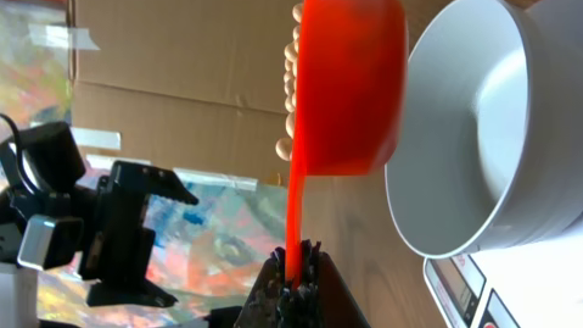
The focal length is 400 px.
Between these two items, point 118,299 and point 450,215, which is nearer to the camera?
point 450,215

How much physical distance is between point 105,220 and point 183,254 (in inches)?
35.50

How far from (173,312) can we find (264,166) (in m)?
0.630

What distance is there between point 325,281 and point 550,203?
108 millimetres

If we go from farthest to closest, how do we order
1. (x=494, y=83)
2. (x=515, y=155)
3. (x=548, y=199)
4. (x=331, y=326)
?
(x=494, y=83) → (x=515, y=155) → (x=548, y=199) → (x=331, y=326)

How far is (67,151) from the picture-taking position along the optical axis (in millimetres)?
409

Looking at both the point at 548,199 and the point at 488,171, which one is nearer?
the point at 548,199

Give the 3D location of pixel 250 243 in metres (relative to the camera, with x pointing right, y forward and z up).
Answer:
(-0.127, 1.224, -0.240)

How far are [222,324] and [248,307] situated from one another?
0.558m

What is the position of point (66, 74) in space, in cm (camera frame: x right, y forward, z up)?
(-56.4, 96.3, 22.3)

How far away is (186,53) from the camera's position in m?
0.939

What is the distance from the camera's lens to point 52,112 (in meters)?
1.006

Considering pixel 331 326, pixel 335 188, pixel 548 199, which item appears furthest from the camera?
pixel 335 188

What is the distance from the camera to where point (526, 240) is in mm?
161

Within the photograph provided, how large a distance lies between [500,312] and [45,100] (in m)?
1.099

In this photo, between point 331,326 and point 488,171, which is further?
point 488,171

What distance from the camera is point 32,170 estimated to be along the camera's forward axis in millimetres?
382

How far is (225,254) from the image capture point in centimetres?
124.1

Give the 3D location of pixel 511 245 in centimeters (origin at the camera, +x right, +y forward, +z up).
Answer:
(9.0, 16.4, -3.3)

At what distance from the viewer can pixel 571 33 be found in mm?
167

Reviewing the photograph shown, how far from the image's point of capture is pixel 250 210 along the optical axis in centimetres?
116.7

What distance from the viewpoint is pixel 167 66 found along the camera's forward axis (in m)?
0.952

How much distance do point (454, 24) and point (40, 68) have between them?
104.8 centimetres
